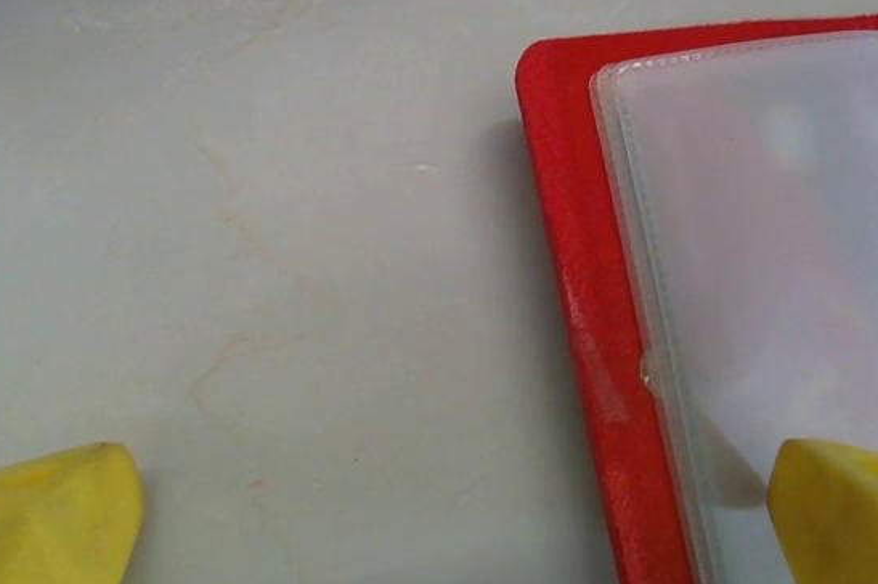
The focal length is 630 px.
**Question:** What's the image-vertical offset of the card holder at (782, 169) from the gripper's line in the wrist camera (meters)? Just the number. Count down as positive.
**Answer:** -0.04

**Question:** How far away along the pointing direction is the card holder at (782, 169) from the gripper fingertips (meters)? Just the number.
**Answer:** 0.03

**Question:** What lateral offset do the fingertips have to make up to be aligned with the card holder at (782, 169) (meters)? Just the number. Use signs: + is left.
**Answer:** -0.06

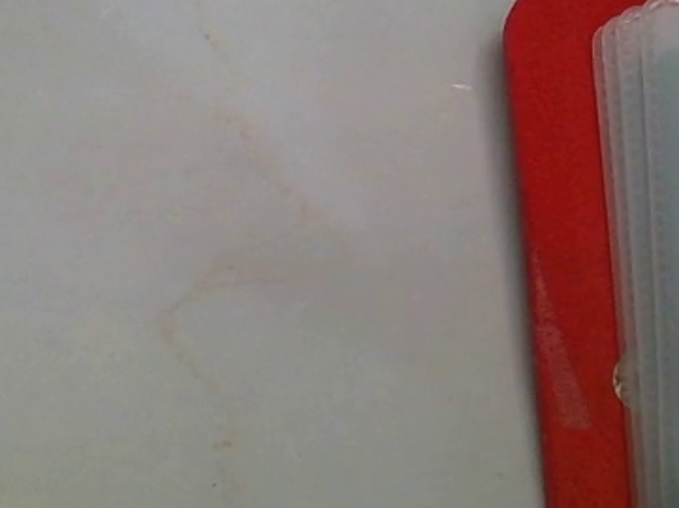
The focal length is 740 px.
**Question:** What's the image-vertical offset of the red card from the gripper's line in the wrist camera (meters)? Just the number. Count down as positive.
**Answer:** -0.05

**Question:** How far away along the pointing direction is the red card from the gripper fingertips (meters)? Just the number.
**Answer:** 0.03

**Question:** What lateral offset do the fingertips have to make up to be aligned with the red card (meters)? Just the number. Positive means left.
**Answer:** -0.03

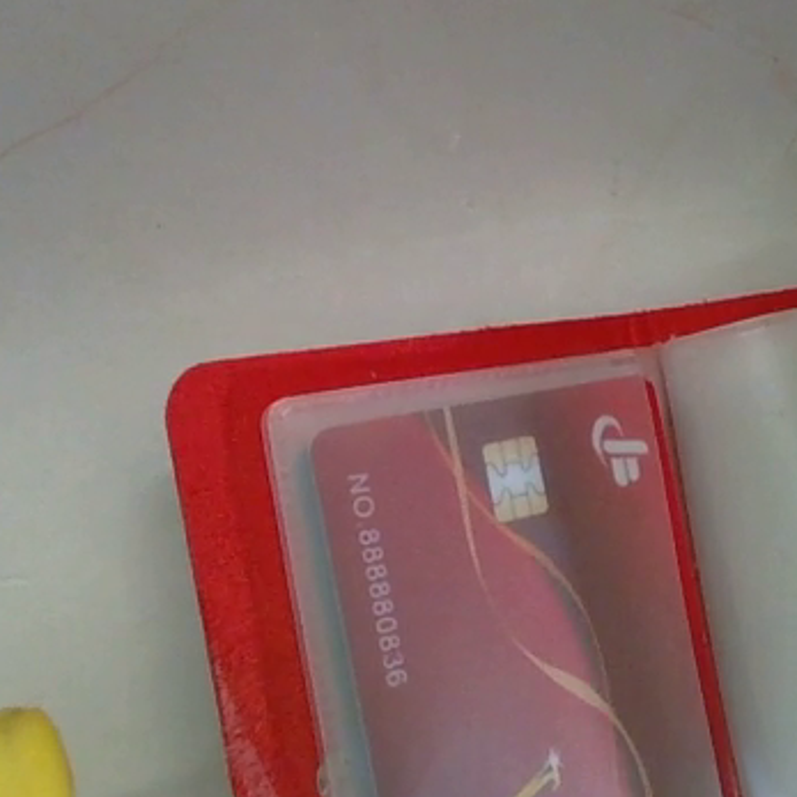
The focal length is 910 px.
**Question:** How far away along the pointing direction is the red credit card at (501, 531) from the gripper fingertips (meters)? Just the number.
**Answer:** 0.03

